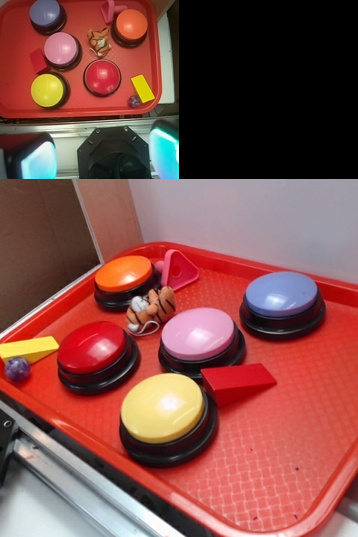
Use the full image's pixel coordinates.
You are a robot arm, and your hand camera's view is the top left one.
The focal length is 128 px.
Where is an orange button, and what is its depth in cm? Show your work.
Pixel: (131, 25)
Endpoints: (115, 24), (147, 24)
Apparent size = 147 - 115 = 32 px
True size: about 7.1 cm
Depth = focal length * true size / apparent size = 128 * 7.1 / 32 = 28.4 cm
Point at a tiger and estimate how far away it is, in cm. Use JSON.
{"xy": [98, 40], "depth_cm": 27.5}
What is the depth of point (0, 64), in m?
0.30
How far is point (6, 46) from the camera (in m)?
0.30
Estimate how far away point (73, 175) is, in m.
0.29
